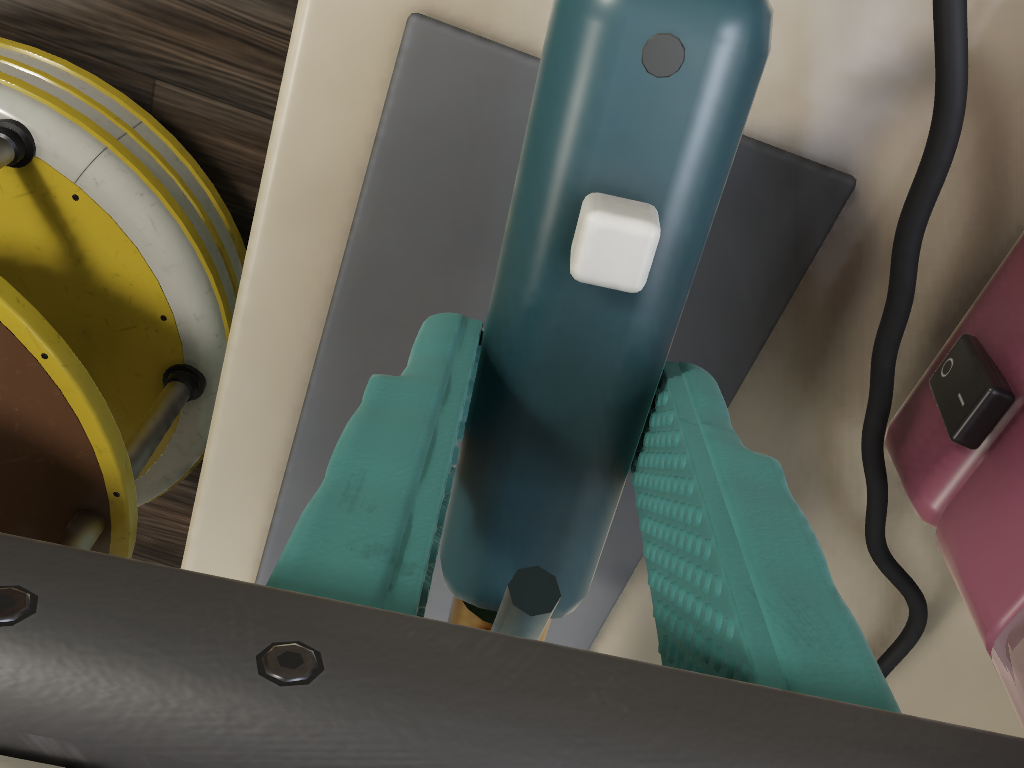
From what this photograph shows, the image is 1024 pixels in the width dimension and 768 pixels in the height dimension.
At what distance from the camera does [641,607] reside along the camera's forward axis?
300 millimetres

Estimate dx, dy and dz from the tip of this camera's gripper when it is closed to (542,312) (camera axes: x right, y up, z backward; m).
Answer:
(-0.004, 0.014, 0.027)

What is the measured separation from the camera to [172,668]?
0.064m

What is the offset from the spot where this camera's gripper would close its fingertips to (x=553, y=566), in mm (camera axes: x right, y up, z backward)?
(-1, -34, -2)

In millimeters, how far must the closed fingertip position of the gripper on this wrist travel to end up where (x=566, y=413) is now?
18

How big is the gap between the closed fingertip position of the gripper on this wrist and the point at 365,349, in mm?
82

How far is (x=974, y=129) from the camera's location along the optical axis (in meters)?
0.213

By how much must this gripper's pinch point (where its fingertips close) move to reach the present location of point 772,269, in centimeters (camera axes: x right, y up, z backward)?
(5.5, 3.0, -4.5)

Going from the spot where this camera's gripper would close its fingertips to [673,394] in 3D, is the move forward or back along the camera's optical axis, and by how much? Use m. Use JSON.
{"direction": "back", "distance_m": 0.021}

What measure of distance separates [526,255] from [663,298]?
2.4cm

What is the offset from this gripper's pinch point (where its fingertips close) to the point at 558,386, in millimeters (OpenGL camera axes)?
(-1, 2, 21)

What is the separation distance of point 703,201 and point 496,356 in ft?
0.148

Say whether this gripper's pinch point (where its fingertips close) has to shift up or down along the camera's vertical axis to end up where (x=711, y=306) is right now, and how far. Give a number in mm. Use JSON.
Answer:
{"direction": "up", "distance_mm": 22}

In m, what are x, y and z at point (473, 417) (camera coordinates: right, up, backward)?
(-0.007, -0.006, -0.177)

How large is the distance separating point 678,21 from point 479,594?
117mm

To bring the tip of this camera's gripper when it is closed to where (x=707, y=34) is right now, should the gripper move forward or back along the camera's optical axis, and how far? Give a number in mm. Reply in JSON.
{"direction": "back", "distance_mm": 53}

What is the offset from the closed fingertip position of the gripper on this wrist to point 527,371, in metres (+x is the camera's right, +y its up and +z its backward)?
(-0.007, 0.004, 0.021)

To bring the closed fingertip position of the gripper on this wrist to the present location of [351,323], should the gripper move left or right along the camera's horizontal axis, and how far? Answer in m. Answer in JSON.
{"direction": "left", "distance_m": 0.051}

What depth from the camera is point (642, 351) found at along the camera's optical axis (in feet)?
0.529

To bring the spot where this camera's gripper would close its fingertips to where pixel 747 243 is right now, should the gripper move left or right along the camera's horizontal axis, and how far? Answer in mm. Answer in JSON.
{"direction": "right", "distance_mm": 48}
